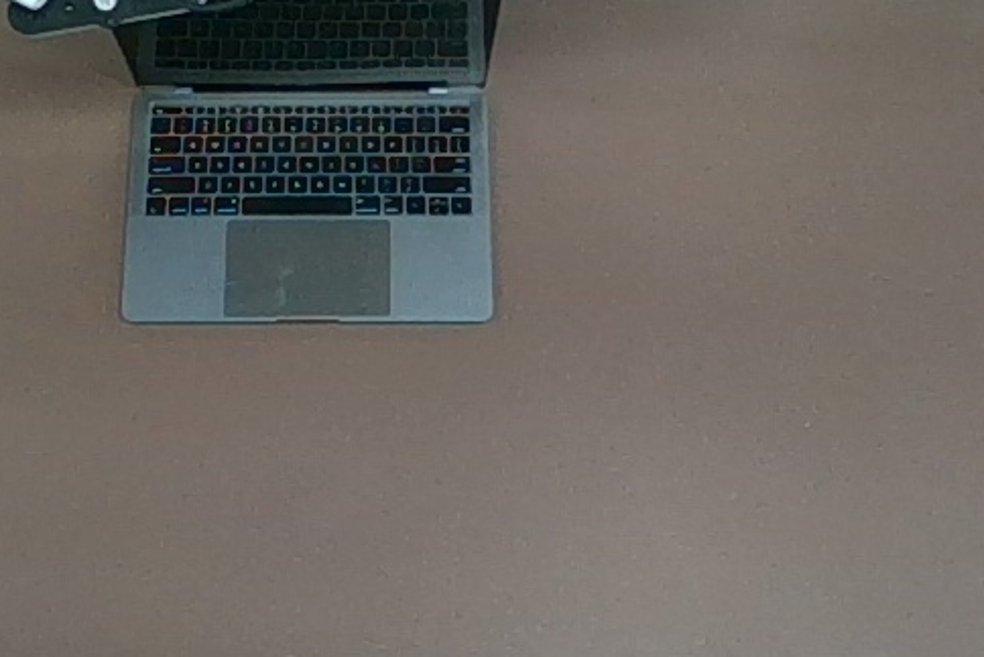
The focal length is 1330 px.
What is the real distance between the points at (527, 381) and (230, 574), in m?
0.282
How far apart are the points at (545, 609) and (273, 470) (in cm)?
23.7
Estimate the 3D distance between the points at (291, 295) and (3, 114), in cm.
30.5
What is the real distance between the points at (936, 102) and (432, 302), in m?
0.482
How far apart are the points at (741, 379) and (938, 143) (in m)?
0.280
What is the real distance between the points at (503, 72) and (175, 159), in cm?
29.6
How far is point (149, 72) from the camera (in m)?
1.158
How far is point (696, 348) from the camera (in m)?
1.086
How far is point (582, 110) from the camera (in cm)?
115.4
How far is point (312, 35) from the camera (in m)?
1.159
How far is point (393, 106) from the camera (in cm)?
114.4
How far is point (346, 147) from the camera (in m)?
1.133
